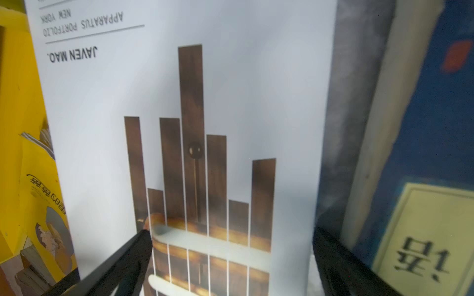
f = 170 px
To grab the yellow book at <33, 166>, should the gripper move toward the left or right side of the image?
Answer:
left
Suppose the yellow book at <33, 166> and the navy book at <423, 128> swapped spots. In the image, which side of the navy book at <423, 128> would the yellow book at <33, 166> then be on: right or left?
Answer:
right
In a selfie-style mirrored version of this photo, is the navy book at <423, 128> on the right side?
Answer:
no
